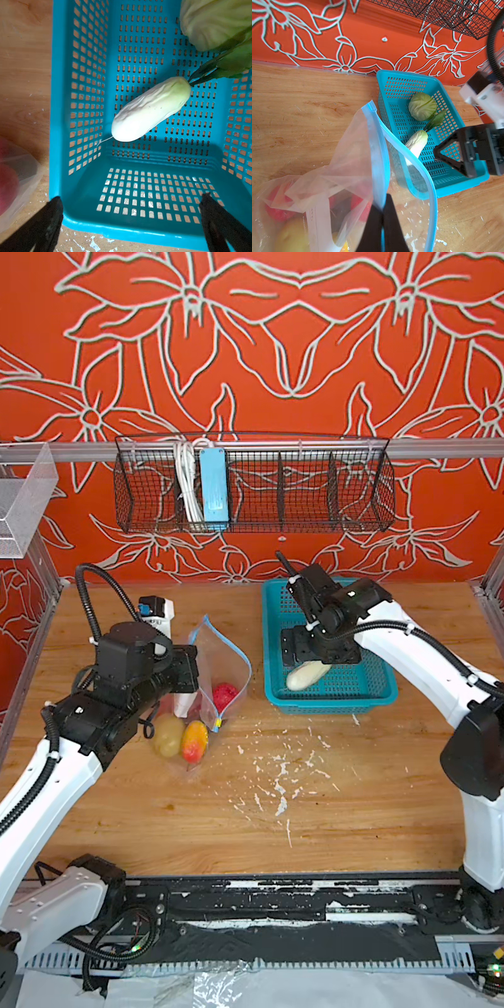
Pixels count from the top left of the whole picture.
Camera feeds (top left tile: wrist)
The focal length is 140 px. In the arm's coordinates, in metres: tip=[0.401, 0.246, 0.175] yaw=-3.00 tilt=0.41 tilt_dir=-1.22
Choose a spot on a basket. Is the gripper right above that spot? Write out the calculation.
Basket: pixel (57, 87)
Going straight down, the gripper lands at: (138, 145)
Error right in the image: about -0.080 m
Error up in the image: about 0.080 m
Image right, in the arm's axes = (cos(yaw), sin(yaw)) = (cos(-3.00), sin(-3.00)) = (-0.990, -0.141)
Image up, in the arm's axes = (-sin(yaw), cos(yaw)) = (0.141, -0.990)
Move = error right * image right + error up * image up = -0.080 * (-0.990, -0.141) + 0.080 * (0.141, -0.990) = (0.090, -0.068) m
New position = tip + move = (0.401, 0.246) + (0.090, -0.068) = (0.491, 0.178) m
Distance to move = sqrt(0.090^2 + (-0.068)^2) = 0.113 m
Lined up (within 0.02 m)? 0.113 >= 0.02, so no
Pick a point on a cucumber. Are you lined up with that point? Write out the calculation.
Cucumber: pixel (149, 109)
Going straight down, the gripper lands at: (138, 145)
Error right in the image: about 0.017 m
Error up in the image: about 0.059 m
Image right, in the arm's axes = (cos(yaw), sin(yaw)) = (cos(-3.00), sin(-3.00)) = (-0.990, -0.141)
Image up, in the arm's axes = (-sin(yaw), cos(yaw)) = (0.141, -0.990)
Move = error right * image right + error up * image up = 0.017 * (-0.990, -0.141) + 0.059 * (0.141, -0.990) = (-0.009, -0.061) m
New position = tip + move = (0.401, 0.246) + (-0.009, -0.061) = (0.392, 0.185) m
Distance to move = sqrt((-0.009)^2 + (-0.061)^2) = 0.062 m
Lined up (within 0.02 m)? 0.062 >= 0.02, so no
